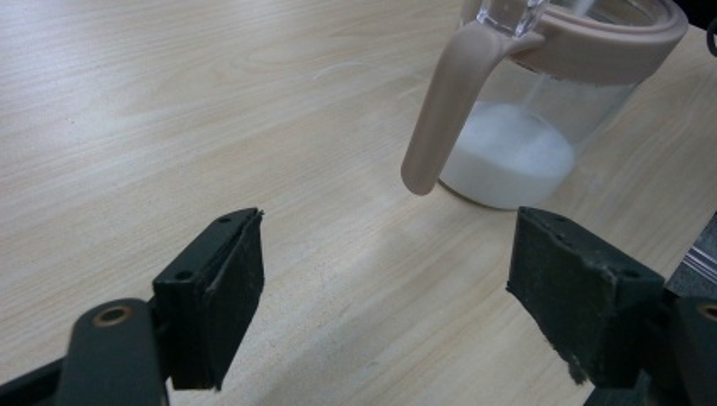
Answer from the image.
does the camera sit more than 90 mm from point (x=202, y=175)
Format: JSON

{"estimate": true}

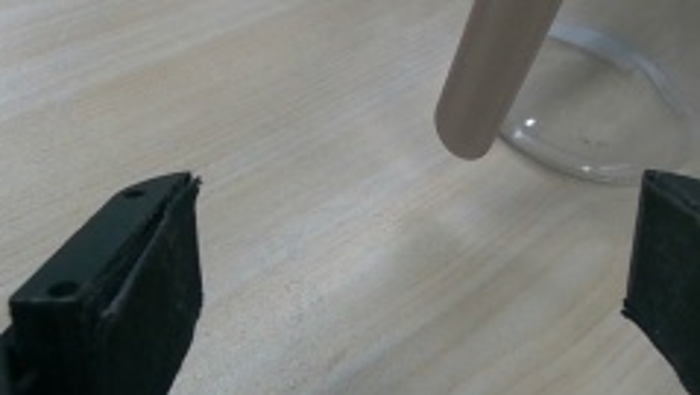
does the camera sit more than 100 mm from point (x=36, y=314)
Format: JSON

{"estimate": false}

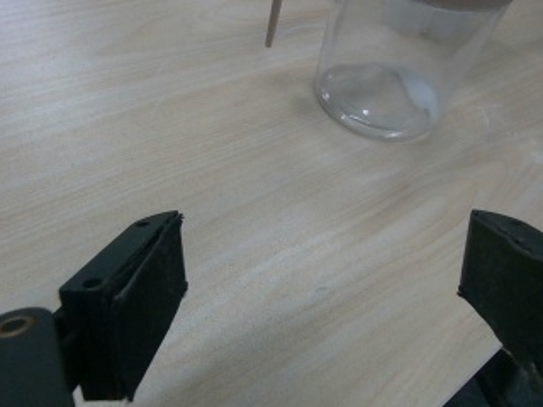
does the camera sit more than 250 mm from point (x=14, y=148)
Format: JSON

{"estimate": false}

